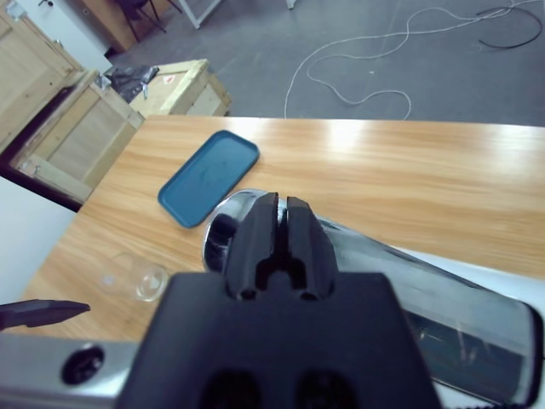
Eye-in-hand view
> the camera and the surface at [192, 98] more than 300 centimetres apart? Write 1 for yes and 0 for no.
0
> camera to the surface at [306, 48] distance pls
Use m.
2.019
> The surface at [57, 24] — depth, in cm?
286.9
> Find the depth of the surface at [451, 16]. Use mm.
1607
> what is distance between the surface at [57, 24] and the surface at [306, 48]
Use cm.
313.9
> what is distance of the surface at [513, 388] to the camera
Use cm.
10.5
